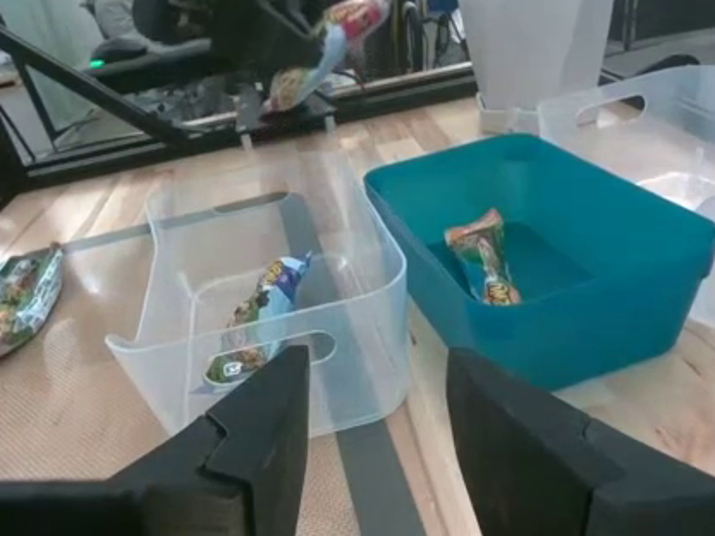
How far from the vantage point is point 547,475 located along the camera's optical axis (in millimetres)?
69

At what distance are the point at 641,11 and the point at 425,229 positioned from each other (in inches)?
159.93

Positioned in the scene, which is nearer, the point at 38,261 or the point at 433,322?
the point at 433,322

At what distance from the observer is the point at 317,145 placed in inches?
26.97

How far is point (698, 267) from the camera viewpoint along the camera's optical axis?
0.261m

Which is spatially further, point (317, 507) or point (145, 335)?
point (145, 335)

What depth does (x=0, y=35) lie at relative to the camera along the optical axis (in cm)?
64.5

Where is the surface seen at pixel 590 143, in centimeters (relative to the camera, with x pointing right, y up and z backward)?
(19.1, 10.3, -47.3)

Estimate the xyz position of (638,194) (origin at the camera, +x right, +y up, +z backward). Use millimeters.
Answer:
(153, 40, -315)

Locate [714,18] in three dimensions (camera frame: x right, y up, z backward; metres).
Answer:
(2.369, 1.666, -3.851)

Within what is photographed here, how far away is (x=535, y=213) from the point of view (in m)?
0.417

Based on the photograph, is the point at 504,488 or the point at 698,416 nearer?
the point at 504,488

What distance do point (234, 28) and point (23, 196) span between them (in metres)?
0.461

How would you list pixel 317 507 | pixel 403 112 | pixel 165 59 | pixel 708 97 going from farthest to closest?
pixel 165 59 → pixel 403 112 → pixel 708 97 → pixel 317 507

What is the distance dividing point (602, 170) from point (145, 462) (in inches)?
13.23

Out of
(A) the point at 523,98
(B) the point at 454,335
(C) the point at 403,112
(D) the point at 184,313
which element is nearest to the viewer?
(B) the point at 454,335

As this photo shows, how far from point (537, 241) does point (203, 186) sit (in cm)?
36.2

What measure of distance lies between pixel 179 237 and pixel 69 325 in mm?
108

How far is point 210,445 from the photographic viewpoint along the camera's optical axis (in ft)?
0.215

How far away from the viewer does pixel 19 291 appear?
43.4 cm

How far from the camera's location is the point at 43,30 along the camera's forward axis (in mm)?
3232

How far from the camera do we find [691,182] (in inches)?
17.77

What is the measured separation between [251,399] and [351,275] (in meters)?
0.324
